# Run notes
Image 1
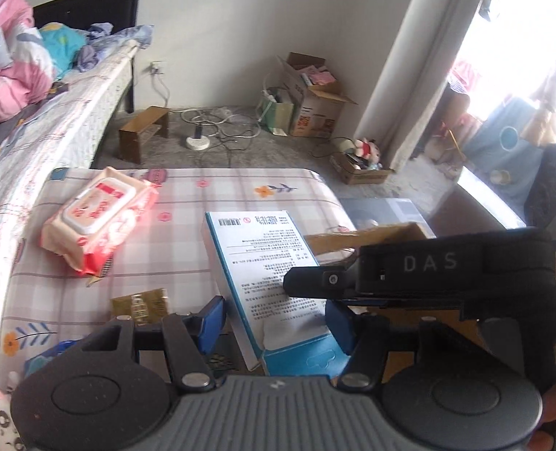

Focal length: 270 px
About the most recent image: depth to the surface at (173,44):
1.26 meters
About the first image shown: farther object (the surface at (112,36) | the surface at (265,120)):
The surface at (265,120)
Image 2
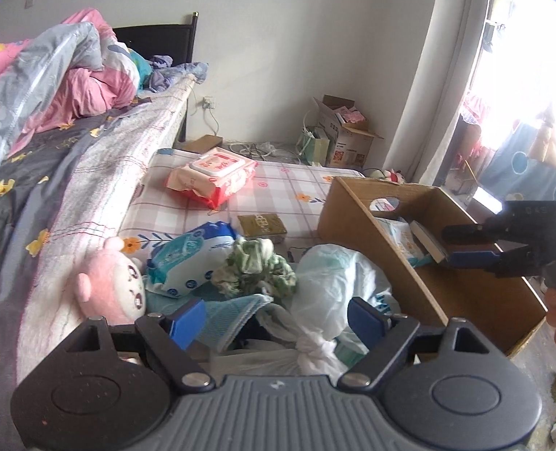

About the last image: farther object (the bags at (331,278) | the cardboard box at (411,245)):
The cardboard box
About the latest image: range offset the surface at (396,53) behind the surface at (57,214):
1.05 meters
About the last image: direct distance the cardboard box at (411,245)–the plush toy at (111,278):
0.47 meters
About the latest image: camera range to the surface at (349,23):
1.47 meters
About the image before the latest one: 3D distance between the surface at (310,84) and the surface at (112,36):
1.11 meters
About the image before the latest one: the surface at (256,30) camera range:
1.32 meters
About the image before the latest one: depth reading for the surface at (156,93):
1.46 meters
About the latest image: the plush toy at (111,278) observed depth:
0.22 meters
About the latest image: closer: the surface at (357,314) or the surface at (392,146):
The surface at (357,314)
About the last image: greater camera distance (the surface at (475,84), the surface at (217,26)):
The surface at (475,84)
